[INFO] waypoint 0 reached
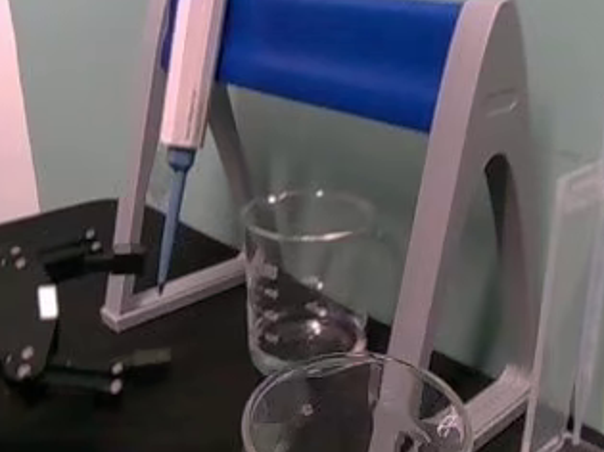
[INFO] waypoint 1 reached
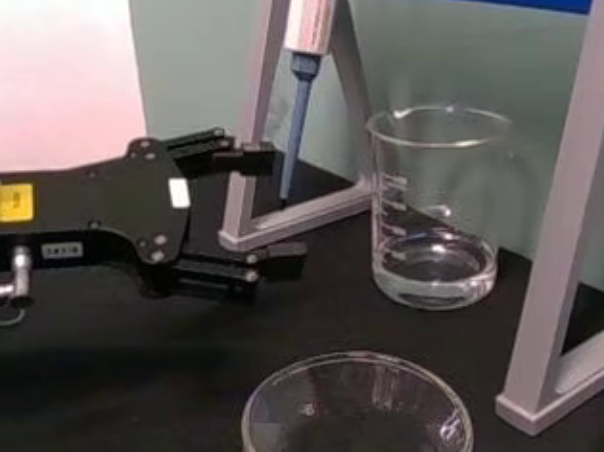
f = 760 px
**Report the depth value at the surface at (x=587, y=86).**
The surface at (x=587, y=86) has a depth from the camera of 34.4 centimeters.

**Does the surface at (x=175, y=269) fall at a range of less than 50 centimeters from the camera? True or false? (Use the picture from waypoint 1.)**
true

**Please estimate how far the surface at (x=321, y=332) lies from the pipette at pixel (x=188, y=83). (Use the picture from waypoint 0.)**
The vector from the surface at (x=321, y=332) to the pipette at pixel (x=188, y=83) has a length of 19.0 centimeters.

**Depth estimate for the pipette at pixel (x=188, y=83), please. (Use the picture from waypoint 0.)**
The pipette at pixel (x=188, y=83) appears at a camera distance of 49.8 centimeters.

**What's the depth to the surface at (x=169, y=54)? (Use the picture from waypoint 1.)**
The camera is separated from the surface at (x=169, y=54) by 98.5 centimeters.

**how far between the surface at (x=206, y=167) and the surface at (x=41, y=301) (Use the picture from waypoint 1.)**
The surface at (x=206, y=167) and the surface at (x=41, y=301) are 19.9 centimeters apart.

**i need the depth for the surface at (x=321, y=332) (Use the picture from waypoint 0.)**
The surface at (x=321, y=332) has a depth from the camera of 51.9 centimeters.

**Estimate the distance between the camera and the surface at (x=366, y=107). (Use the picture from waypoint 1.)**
The photo places the surface at (x=366, y=107) at a depth of 62.4 centimeters.

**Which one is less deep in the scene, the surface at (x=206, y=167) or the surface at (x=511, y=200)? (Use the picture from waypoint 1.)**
Checking the surface at (x=206, y=167) against the surface at (x=511, y=200), the one with less depth is the surface at (x=206, y=167).

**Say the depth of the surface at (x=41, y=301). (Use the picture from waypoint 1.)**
The camera sees the surface at (x=41, y=301) at a depth of 52.8 centimeters.

